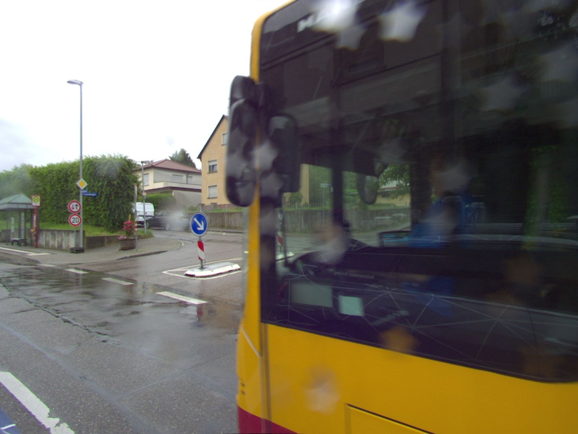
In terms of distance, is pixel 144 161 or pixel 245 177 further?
pixel 245 177

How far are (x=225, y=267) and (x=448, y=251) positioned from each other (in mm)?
7477

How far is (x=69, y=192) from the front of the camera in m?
22.3

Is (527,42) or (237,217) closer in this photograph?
(527,42)

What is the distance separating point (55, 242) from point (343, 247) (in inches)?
594

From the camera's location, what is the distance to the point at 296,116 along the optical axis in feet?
5.51

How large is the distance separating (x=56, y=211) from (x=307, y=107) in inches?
1095

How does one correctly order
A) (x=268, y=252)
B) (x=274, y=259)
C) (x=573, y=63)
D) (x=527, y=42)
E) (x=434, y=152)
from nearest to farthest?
(x=573, y=63), (x=527, y=42), (x=434, y=152), (x=274, y=259), (x=268, y=252)

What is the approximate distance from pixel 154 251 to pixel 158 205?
2763 cm

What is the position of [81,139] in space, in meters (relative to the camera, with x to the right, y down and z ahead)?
(-10.21, -3.70, 17.02)

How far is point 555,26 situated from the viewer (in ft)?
3.94

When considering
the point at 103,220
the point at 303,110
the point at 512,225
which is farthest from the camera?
the point at 103,220

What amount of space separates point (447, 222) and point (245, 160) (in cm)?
1927

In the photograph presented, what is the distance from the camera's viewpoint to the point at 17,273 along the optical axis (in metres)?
10.2

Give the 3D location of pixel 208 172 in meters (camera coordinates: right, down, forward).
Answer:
(-8.96, -4.83, 39.68)

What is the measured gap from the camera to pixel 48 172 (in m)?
23.6

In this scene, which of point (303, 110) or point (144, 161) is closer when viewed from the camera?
point (303, 110)

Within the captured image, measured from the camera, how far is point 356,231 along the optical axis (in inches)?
884

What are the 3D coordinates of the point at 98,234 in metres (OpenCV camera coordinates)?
(-9.97, 0.88, 18.20)

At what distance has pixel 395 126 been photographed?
6.36 m

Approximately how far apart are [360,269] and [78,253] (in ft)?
44.9

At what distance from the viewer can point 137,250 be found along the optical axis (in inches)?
604

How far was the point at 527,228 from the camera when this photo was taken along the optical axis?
141 cm
